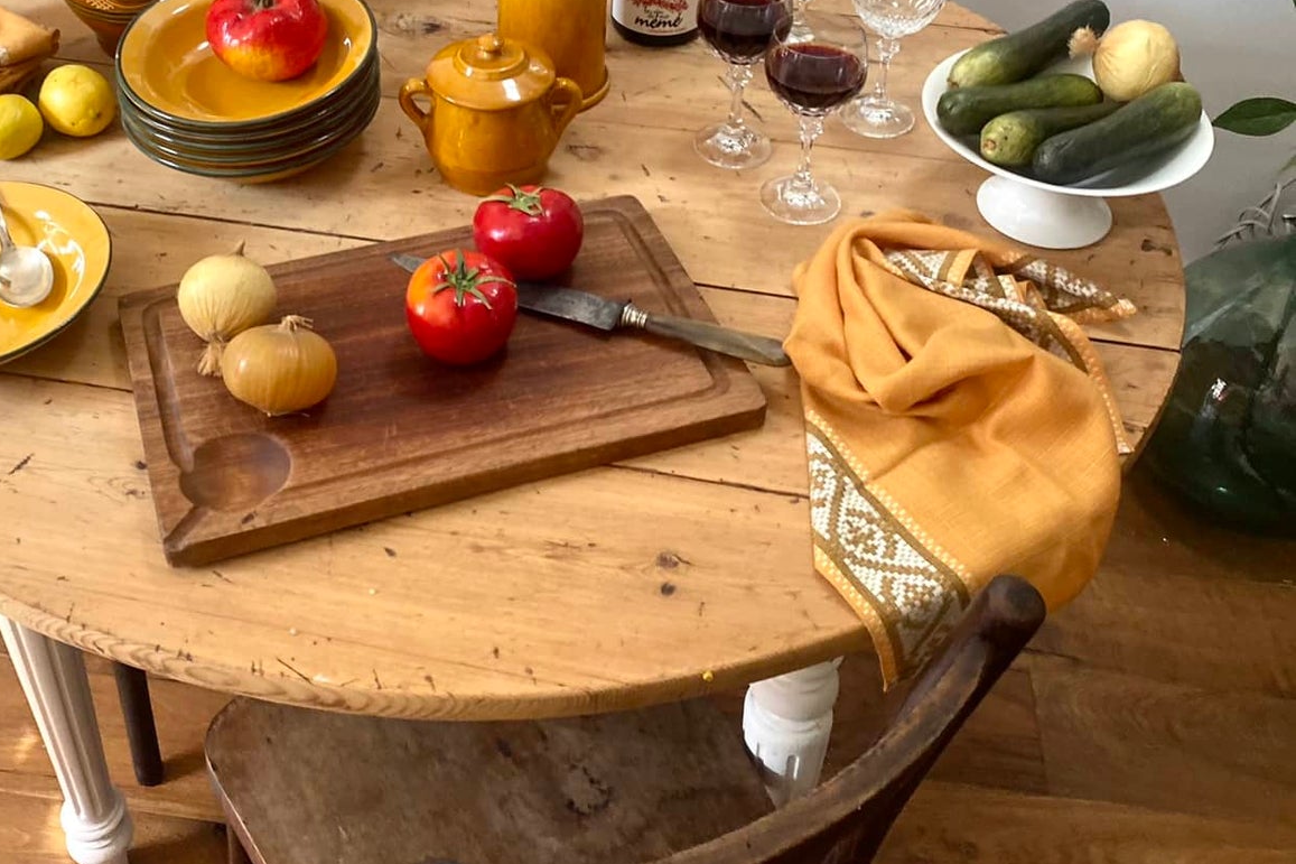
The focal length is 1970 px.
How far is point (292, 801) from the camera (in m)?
1.383
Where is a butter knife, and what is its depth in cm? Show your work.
Pixel: (634, 319)
Endpoints: (392, 260), (785, 359)
Apparent size = sqrt((785 - 392)**2 + (359 - 260)**2) = 405 px
True size ~ 27.8 cm
Distance = focal length * true size / apparent size = 1970 * 27.8 / 405 = 135.2 cm
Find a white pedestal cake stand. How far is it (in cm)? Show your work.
Pixel: (1060, 203)
Endpoints: (934, 132), (1193, 177)
Apparent size = sqrt((1193 - 934)**2 + (177 - 132)**2) = 263 px
True size ~ 19.3 cm
Distance = focal length * true size / apparent size = 1970 * 19.3 / 263 = 144.6 cm
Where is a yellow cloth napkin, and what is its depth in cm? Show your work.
Pixel: (951, 426)
Endpoints: (925, 219), (939, 646)
Apparent size = sqrt((939 - 925)**2 + (646 - 219)**2) = 427 px
True size ~ 27.7 cm
Distance = focal length * true size / apparent size = 1970 * 27.7 / 427 = 127.8 cm
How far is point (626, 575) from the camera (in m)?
1.205
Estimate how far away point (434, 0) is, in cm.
173.2
